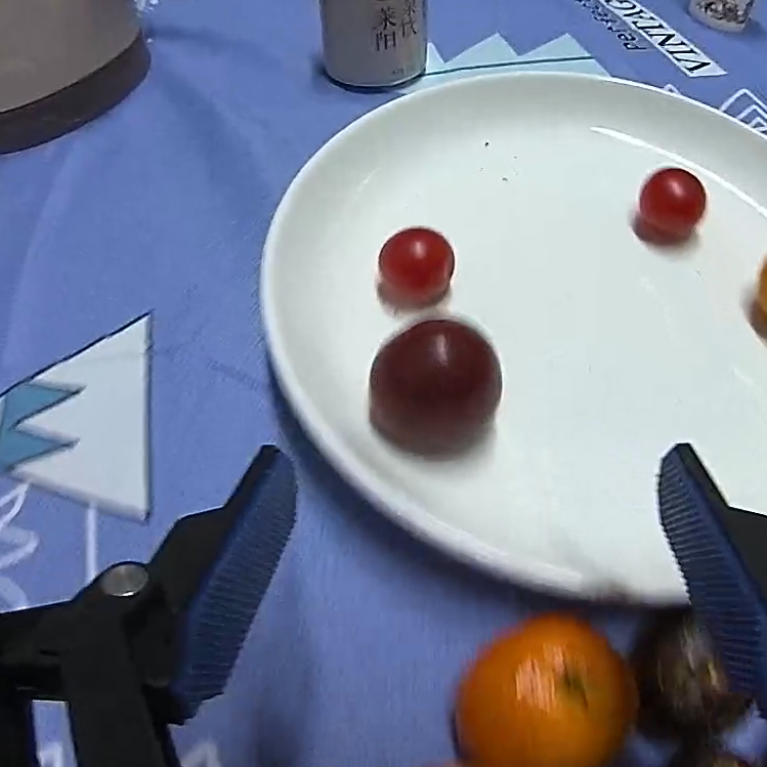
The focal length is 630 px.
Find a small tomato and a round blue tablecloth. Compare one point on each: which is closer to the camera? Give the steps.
Small tomato: pixel (416, 263), depth ~ 22.2 cm
Round blue tablecloth: pixel (16, 261), depth ~ 24.9 cm
Depths: 22.2 < 24.9
Closer: small tomato
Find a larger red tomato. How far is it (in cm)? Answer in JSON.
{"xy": [672, 202], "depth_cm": 25.6}
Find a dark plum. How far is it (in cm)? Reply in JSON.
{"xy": [436, 384], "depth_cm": 17.6}
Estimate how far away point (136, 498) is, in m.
0.181
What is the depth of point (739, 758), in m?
0.121
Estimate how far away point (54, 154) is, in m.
0.310
